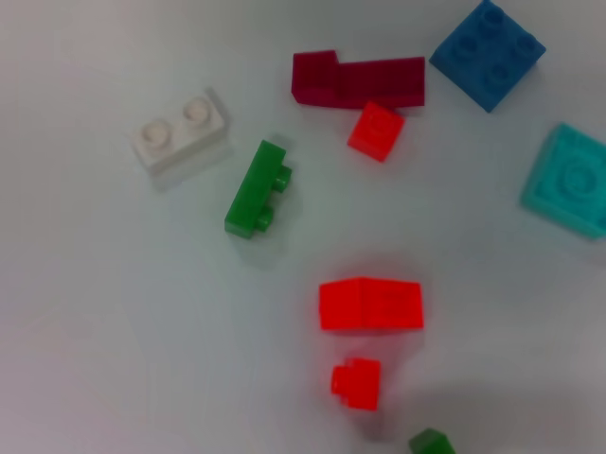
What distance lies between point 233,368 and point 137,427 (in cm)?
3.5

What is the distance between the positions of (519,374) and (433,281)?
0.142 feet

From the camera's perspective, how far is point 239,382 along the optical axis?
19.1 centimetres

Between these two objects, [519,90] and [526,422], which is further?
[519,90]

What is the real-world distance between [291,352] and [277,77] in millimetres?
103

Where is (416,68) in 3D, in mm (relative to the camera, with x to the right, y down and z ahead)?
(39, -59, 210)

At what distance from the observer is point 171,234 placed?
202mm

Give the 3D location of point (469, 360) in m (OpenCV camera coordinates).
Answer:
(0.056, 0.046, 0.202)

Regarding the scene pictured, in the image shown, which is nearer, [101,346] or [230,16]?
[101,346]

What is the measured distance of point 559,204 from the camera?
20.8 cm

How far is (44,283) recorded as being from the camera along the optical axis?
193 millimetres

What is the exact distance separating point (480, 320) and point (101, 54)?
0.169 metres

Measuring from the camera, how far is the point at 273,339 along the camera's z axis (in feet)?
0.644

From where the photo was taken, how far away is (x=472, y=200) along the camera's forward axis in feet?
0.709

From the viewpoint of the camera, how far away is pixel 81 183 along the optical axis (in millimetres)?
202

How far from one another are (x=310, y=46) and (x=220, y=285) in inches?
3.87

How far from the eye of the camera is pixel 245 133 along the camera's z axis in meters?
0.213

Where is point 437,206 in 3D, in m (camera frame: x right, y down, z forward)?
(0.048, -0.009, 0.214)

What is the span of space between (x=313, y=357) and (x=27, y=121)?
5.14 inches

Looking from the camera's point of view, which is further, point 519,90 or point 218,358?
point 519,90

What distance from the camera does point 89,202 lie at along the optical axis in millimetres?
201
